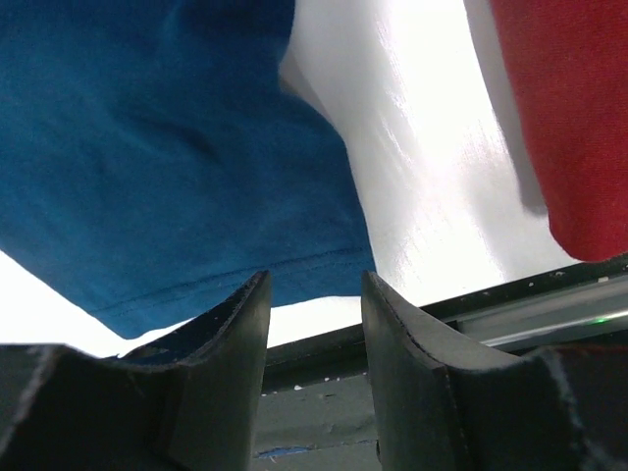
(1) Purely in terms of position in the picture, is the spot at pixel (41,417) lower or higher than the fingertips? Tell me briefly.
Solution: The spot at pixel (41,417) is lower in the picture.
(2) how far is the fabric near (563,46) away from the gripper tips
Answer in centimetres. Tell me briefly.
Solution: The fabric near (563,46) sits 10.6 cm from the gripper's fingertips.
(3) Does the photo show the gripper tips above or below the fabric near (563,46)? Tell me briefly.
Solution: In the photo, the gripper tips are below the fabric near (563,46).
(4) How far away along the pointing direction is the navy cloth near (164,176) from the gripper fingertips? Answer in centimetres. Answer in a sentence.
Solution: Ignoring sideways offset, the navy cloth near (164,176) is ahead of the fingertips along the approach axis by 4.2 cm.
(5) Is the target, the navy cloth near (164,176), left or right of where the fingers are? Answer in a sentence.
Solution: Relative to my fingers, the navy cloth near (164,176) is on my left.
